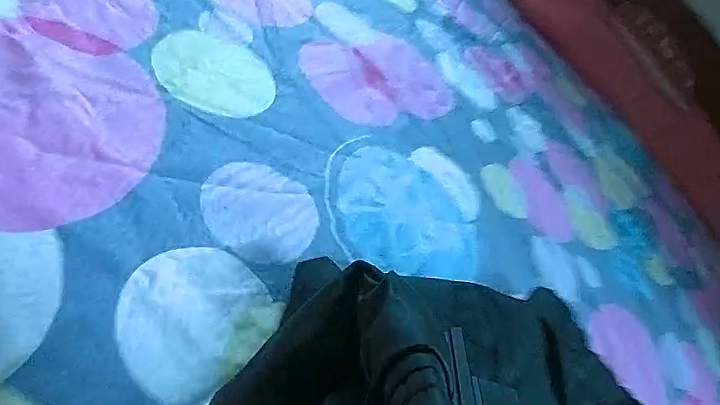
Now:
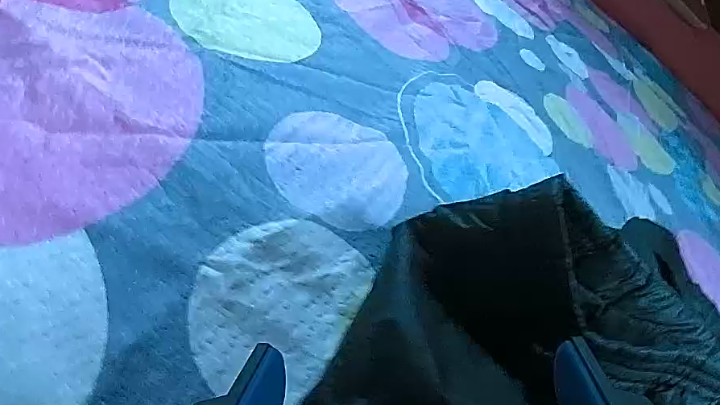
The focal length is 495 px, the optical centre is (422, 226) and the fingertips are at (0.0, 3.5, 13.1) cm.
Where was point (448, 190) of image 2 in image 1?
[354, 241]
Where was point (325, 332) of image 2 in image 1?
[218, 336]
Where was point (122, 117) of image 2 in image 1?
[97, 147]
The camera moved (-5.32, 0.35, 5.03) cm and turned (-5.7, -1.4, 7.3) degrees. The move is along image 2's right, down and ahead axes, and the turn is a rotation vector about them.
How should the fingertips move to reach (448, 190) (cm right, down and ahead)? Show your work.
Same point in image 1: (354, 241)
Lens distortion: small
Corrected for the turn = (354, 241) rotated by (5.7, 1.4, -7.3) degrees = (366, 200)
Shift in x = 366 - 448 = -82 px
Pixels from centre = 366 - 422 = -56 px
Depth = (focal length * move right - pixels from centre * move ahead) / shift = (495 * (-5.32) - (-56) * 5.03) / (-82) = (-2633.4 - (-281.68)) / (-82) = -2351.72 / (-82) = 28.7 cm
Right of the camera = (x - centre x) * depth / focal length = (448 - 422) * 28.7 / 495 = 1.5 cm
Down from the camera = (y - centre y) * depth / focal length = (190 - 226) * 28.7 / 495 = -2.1 cm
Offset = (right, down, depth) - fingertips = (1.5, -2.1, 28.7) - (0.0, 3.5, 13.1) = (1.5, -5.6, 15.6) cm
If I closed now, would that point be between the fingertips? no
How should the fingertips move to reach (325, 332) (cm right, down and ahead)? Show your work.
Same point in image 1: (218, 336)
Lens distortion: too large to triangulate
Estimated depth: about 18.5 cm
Right of the camera: about -3.7 cm
Down from the camera: about 4.1 cm
Offset = (right, down, depth) - fingertips = (-3.7, 4.1, 18.5) - (0.0, 3.5, 13.1) = (-3.7, 0.6, 5.4) cm
If I closed now, would that point be between the fingertips? no
